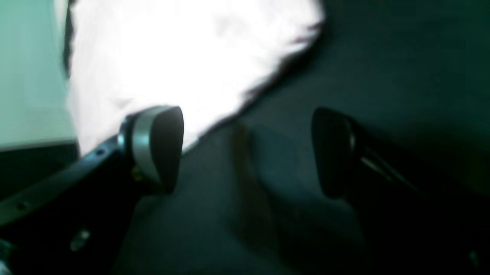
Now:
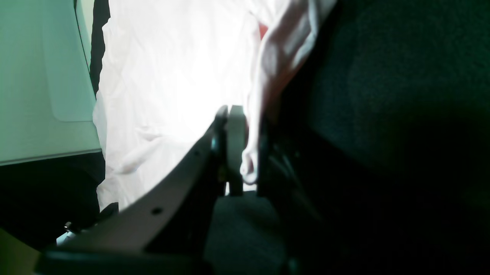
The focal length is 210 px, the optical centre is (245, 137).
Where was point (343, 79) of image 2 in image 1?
moved
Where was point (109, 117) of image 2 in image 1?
[82, 100]
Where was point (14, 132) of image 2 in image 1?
out of view
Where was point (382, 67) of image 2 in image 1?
moved
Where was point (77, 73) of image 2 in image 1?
[48, 60]
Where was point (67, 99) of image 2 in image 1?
[38, 86]
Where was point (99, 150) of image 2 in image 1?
[75, 140]
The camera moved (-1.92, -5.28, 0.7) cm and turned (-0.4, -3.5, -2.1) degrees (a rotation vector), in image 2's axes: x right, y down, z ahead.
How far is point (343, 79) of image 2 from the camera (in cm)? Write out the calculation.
Same point in image 1: it moved, so can't triangulate
Estimated depth ≈ 10.4 cm
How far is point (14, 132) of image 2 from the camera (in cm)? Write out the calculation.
Same point in image 1: out of view, so can't triangulate
Estimated depth ≈ 50.3 cm
